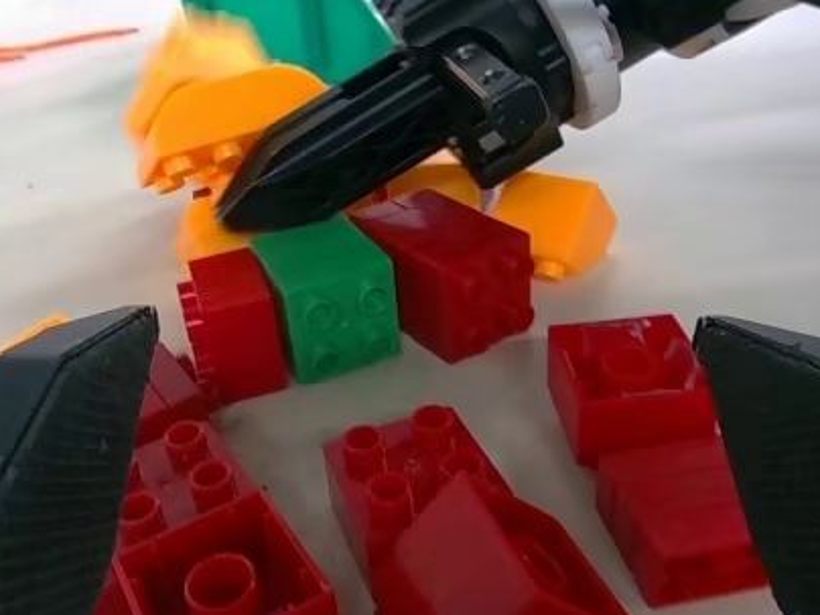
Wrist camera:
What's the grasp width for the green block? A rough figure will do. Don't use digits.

three centimetres

